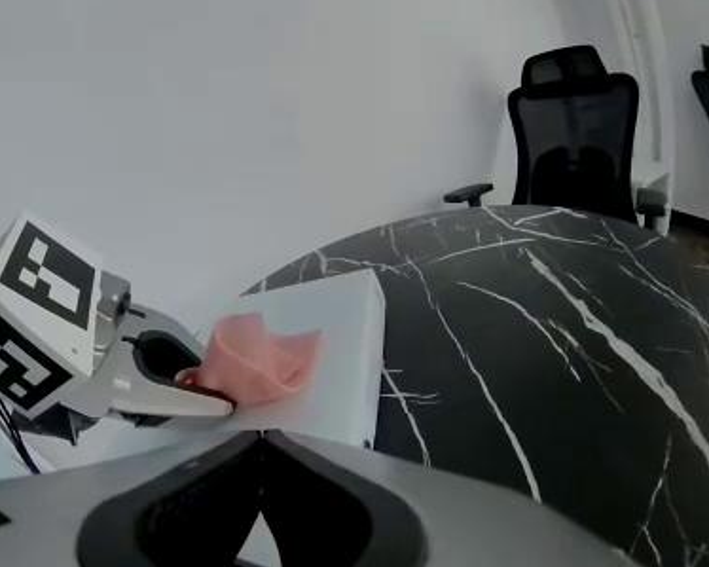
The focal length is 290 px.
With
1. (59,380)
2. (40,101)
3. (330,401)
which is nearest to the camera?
(59,380)

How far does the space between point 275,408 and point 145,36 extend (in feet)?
3.26

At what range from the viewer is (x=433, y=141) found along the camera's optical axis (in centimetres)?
104.3

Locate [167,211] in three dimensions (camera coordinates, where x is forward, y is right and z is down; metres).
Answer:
(0.701, -0.530, -0.219)

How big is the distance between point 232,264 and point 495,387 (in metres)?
0.79

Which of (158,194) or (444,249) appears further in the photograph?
(158,194)

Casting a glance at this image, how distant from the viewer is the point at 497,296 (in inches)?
14.05

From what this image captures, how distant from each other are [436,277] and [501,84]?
122.9cm

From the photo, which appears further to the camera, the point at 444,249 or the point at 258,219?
the point at 258,219

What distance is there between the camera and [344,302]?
0.32 metres

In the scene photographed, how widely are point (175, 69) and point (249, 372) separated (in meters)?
0.88

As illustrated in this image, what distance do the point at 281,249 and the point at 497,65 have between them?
4.053ft

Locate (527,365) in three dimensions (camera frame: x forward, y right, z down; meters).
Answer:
(0.260, 0.165, 0.073)

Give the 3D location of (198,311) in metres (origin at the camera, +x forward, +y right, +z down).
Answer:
(0.832, -0.502, 0.094)

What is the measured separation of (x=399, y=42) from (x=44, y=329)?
121.3 centimetres

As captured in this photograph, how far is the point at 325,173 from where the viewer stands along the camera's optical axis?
2.924 feet

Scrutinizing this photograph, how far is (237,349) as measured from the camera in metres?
0.18

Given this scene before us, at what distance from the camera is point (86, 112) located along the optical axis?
50.2 centimetres

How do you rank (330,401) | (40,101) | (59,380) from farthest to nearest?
(40,101) > (330,401) > (59,380)

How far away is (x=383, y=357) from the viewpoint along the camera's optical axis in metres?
0.32

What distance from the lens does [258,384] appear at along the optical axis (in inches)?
7.74

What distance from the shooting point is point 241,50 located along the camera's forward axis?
2.160ft

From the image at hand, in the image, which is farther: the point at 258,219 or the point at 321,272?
the point at 258,219
